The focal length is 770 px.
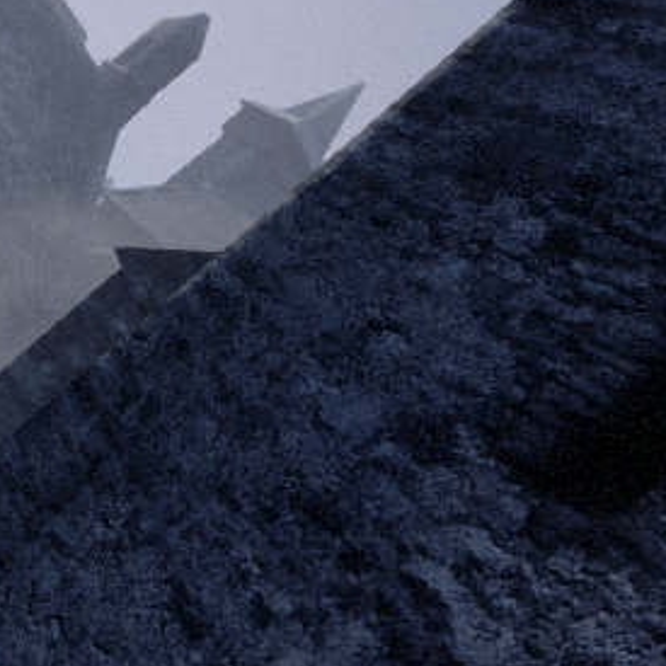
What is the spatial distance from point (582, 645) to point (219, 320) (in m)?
1.67

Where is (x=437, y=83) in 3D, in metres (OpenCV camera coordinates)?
(0.39, -0.99, 3.28)

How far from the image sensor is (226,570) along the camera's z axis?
7.07 ft

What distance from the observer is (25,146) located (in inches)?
839

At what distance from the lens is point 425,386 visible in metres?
2.32

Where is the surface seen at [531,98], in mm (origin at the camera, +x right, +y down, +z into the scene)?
(695, -836, 2986)

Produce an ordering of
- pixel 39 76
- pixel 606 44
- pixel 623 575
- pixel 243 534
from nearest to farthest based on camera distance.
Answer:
pixel 623 575
pixel 243 534
pixel 606 44
pixel 39 76

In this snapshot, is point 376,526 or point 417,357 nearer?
point 376,526

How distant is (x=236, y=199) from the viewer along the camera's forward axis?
33.8 m

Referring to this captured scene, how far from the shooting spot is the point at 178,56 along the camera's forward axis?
2608cm

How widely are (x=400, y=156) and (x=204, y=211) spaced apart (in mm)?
29672

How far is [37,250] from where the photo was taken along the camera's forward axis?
21.0 meters

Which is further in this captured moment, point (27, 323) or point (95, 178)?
point (95, 178)

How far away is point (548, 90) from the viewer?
2.98m

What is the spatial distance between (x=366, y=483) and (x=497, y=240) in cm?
93

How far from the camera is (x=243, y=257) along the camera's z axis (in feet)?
9.99

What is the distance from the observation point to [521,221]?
2.61 meters

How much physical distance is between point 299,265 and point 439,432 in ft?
3.16

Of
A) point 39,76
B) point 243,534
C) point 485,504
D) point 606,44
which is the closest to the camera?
point 485,504

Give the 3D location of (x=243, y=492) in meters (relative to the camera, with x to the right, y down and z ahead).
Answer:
(-0.28, 0.49, 2.31)

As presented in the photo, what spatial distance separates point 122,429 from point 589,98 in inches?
78.4

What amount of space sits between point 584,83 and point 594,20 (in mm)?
371
